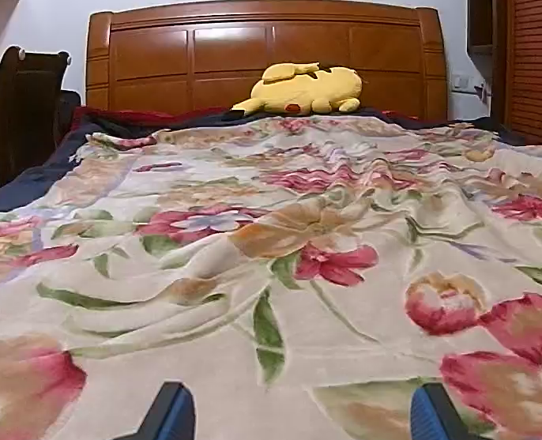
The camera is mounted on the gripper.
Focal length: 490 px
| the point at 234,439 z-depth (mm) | 259 |
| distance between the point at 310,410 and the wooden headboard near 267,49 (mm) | 1768 |
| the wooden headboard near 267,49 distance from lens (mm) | 1861 |
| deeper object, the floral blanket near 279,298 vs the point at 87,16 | point at 87,16 |
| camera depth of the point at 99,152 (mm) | 1411 |
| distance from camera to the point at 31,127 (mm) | 1342 |
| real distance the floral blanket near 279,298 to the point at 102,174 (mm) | 815 |
